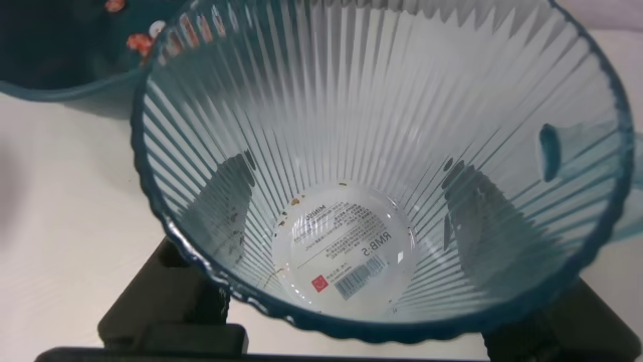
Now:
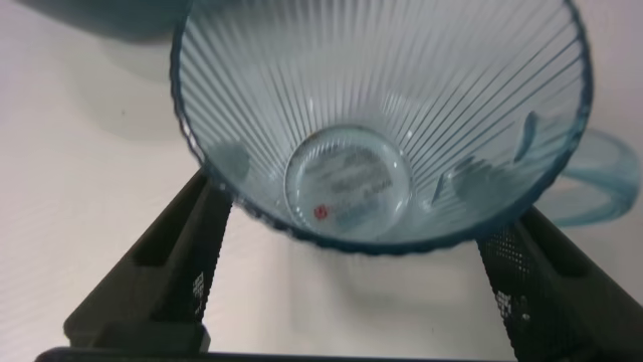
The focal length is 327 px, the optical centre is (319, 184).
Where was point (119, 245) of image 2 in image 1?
[126, 278]
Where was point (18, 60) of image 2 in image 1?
[46, 135]
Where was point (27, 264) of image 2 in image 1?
[56, 296]
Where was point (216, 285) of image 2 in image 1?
hidden
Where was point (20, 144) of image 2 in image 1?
[48, 202]
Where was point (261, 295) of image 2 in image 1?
[235, 311]
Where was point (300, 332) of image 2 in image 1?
[264, 338]
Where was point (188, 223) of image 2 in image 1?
on the gripper
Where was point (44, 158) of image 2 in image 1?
[67, 212]
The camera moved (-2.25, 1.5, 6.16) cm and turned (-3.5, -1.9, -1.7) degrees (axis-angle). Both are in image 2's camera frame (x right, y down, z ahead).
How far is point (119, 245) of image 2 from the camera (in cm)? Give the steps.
In image 1: (126, 278)
Lens distortion: small
With the camera's turn undone = (126, 278) rotated by (3.5, 1.9, 1.7) degrees = (141, 250)
Disparity in x = 141 − 119 = 22 px
Pixels from centre = 141 − 319 = -178 px
Depth = (focal length × move right − pixels from centre × move ahead) / disparity = (327 × (-2.25) − (-178) × 6.16) / 22 = (-735.75 − (-1096.48)) / 22 = 360.73 / 22 = 16.4 cm
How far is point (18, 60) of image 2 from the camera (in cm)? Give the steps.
In image 1: (46, 135)
Lens distortion: small
With the camera's turn undone = (46, 135) rotated by (3.5, 1.9, 1.7) degrees = (63, 108)
Disparity in y = 108 − 60 = 48 px
Pixels from centre = 108 − 184 = -76 px
Depth = (focal length × move down − pixels from centre × move ahead) / disparity = (327 × 1.5 − (-76) × 6.16) / 48 = (490.5 − (-468.16)) / 48 = 958.66 / 48 = 20.0 cm
